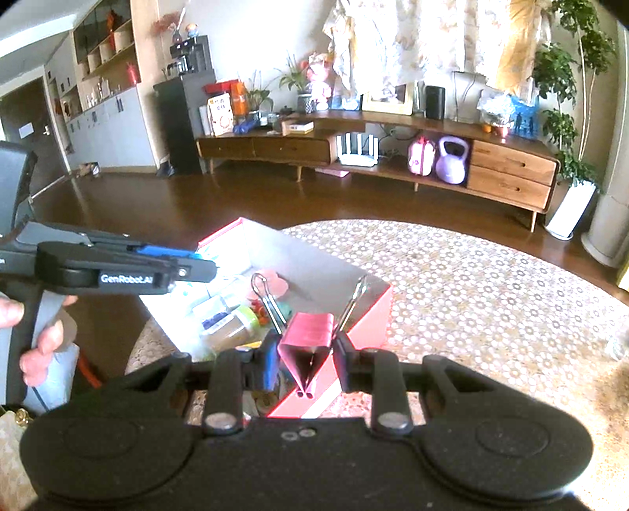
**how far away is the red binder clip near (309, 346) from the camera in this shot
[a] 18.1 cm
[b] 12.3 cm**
[b]

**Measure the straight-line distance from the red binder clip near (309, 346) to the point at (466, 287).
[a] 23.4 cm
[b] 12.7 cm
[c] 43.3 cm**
[c]

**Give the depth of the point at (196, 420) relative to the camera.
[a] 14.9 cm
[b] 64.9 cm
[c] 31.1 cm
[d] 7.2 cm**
[c]

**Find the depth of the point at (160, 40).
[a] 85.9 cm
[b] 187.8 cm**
[b]

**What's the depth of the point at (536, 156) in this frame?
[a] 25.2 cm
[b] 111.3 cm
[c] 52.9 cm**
[b]

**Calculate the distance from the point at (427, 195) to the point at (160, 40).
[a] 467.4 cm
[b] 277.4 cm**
[b]

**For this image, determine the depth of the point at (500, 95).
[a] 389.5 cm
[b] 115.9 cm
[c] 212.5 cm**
[b]

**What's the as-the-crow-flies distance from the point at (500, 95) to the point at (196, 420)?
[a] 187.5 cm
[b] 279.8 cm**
[a]

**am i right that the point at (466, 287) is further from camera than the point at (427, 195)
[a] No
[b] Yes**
[a]

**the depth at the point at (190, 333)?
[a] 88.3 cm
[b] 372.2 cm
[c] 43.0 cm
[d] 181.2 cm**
[c]

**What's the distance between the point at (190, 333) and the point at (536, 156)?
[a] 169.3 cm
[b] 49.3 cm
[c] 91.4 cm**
[a]

